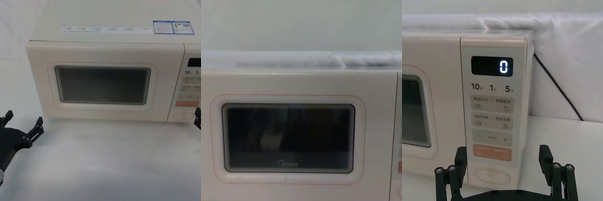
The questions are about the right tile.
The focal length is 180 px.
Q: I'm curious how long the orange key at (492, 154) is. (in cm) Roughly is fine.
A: 6 cm
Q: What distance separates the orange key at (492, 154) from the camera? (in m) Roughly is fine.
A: 0.27 m
